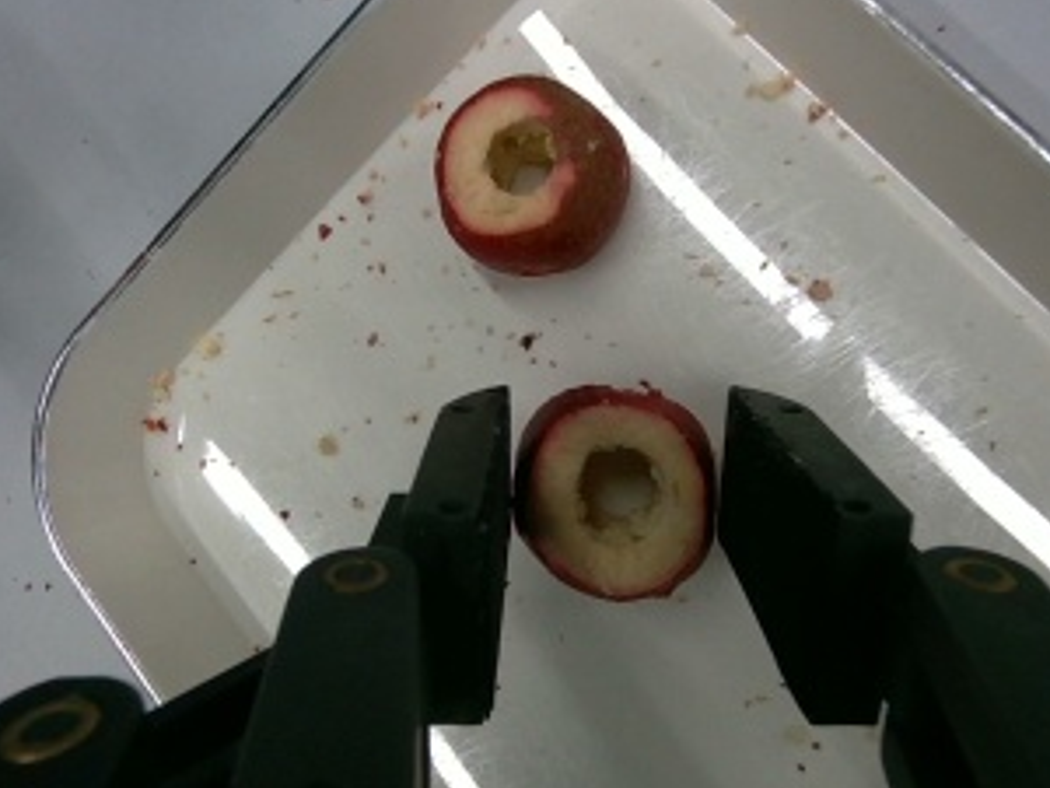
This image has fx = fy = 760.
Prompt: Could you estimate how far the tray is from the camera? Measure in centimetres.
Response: Approx. 11.3 cm

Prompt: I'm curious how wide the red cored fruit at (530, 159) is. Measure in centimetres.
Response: Approx. 2.9 cm

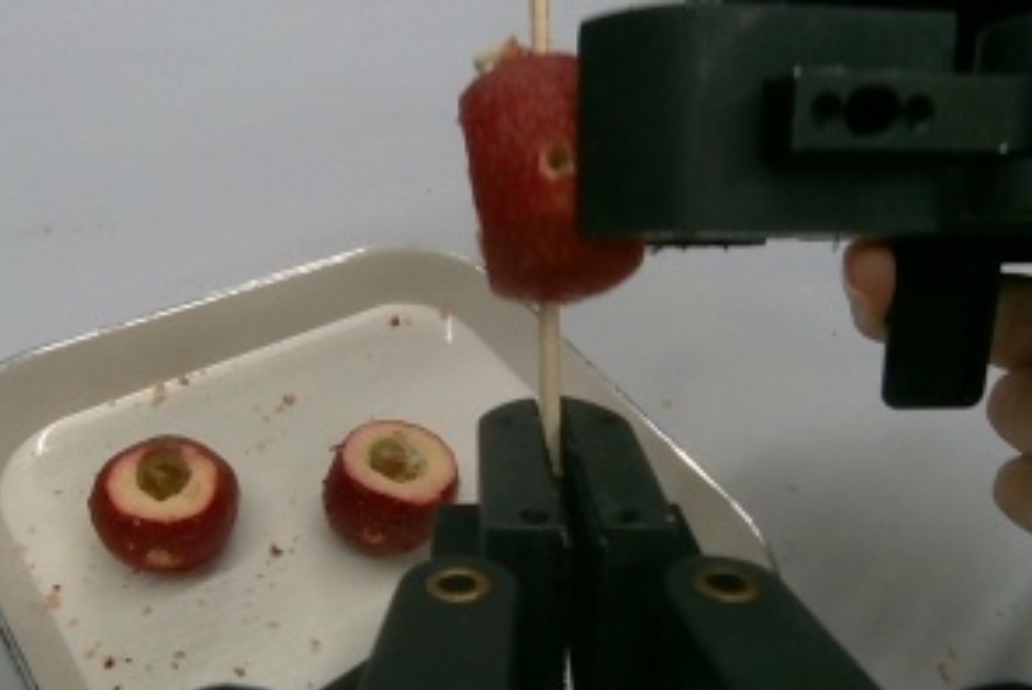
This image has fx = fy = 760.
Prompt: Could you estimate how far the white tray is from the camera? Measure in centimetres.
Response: Approx. 22.4 cm

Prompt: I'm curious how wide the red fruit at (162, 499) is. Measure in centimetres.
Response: Approx. 2.8 cm

